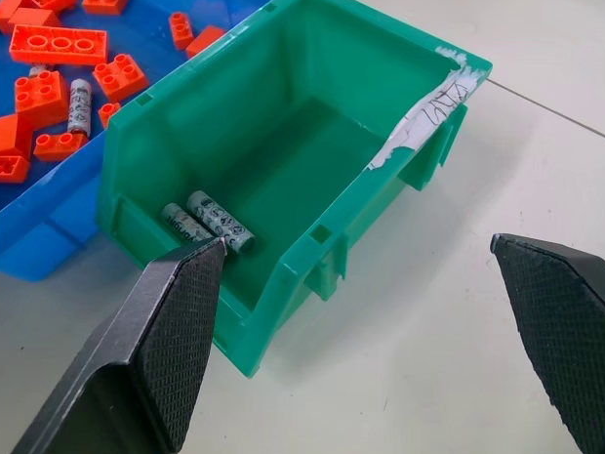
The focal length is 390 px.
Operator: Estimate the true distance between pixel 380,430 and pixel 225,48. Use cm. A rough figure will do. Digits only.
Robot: 21
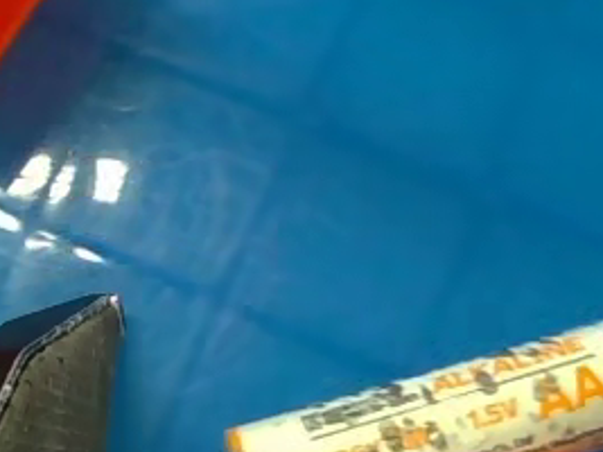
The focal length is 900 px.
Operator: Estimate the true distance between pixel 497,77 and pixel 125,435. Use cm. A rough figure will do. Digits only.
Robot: 7
